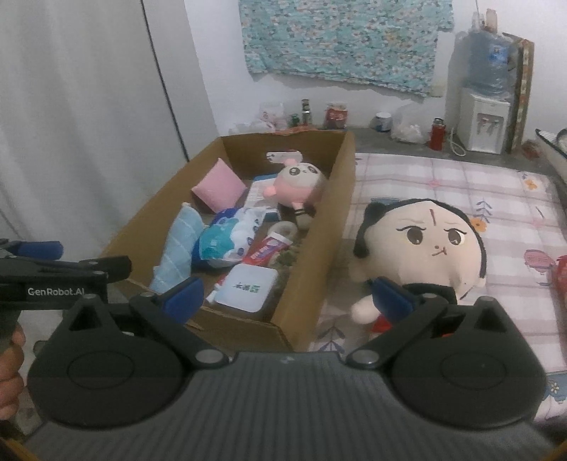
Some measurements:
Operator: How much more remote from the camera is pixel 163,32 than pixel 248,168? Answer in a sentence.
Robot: The offset in depth of pixel 163,32 relative to pixel 248,168 is 48.6 cm.
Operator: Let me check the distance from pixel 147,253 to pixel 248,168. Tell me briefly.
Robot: Going straight from pixel 147,253 to pixel 248,168 covers 28.5 cm.
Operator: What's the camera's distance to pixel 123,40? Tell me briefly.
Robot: Pixel 123,40 has a depth from the camera of 93.4 cm.
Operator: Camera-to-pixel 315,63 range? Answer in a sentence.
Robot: From the viewpoint of this photo, pixel 315,63 is 149.6 cm away.
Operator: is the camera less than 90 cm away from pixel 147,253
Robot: yes
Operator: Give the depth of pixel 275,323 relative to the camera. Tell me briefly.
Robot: The z-distance from the camera to pixel 275,323 is 18.9 cm.
